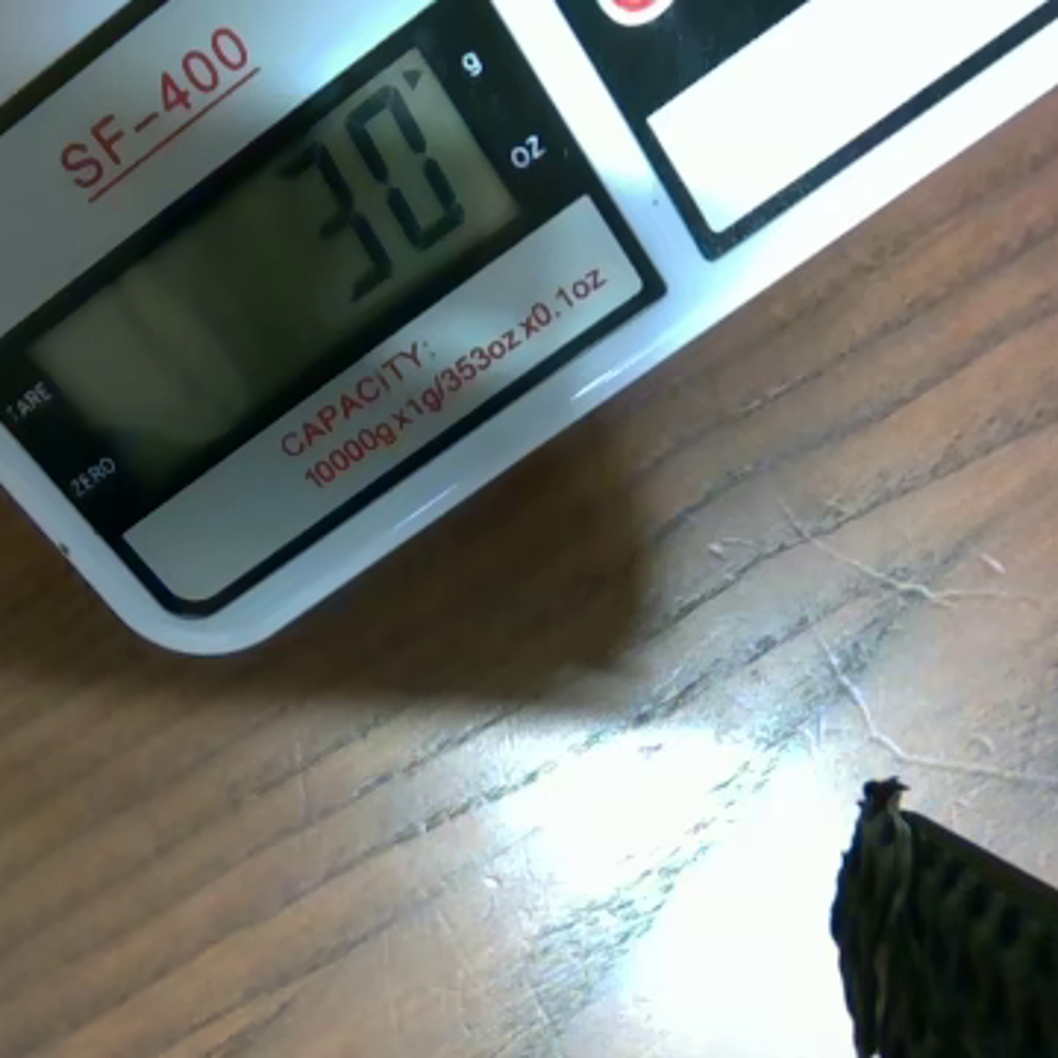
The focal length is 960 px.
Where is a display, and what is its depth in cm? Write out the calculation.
Position in the image: (377, 201)
Opposite edges: (85, 418), (467, 129)
Apparent size = sqrt((467 - 85)^2 + (418 - 129)^2) = 479 px
Physical size ≈ 5.1 cm
Depth = focal length * physical size / apparent size = 960 * 5.1 / 479 = 10.2 cm
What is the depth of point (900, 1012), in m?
0.089
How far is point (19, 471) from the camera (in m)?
0.106
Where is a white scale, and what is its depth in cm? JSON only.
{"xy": [260, 248], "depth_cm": 10.2}
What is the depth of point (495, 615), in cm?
12.9
